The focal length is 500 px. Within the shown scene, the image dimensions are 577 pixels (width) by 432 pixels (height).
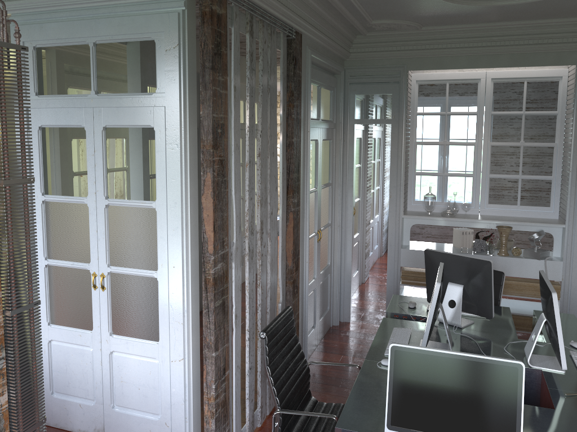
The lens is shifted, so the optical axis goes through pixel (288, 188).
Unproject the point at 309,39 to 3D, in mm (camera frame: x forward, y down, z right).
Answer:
(3974, -1189, 168)

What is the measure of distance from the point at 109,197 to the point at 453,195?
3579mm

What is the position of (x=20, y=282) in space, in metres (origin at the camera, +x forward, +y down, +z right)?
(1.53, 0.29, -0.82)

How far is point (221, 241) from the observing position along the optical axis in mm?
2650

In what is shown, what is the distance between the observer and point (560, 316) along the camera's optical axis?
3.59 metres

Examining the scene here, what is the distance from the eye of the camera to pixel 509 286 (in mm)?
4837

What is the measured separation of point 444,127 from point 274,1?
112 inches

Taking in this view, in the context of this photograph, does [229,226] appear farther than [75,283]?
No

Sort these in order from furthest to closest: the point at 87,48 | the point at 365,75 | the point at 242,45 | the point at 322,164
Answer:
the point at 242,45
the point at 365,75
the point at 322,164
the point at 87,48

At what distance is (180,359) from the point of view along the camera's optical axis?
3.02 meters

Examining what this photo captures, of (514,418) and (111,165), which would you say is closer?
(514,418)

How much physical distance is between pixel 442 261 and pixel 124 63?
2452mm

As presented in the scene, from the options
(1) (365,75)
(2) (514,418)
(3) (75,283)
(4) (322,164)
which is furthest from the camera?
(1) (365,75)

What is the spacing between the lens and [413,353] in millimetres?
1915

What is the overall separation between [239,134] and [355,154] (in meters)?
3.47

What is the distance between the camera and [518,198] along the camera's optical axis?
5.03 metres

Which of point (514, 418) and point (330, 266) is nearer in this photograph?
point (514, 418)

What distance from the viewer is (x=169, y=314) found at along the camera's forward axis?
9.96 ft

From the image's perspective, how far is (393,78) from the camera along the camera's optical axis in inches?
196

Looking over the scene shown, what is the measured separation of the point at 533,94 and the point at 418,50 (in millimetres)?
1238

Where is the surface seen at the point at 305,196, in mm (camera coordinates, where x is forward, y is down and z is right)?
(4040, 68, 135)

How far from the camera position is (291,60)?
144 inches

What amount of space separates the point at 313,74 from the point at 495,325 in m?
2.40
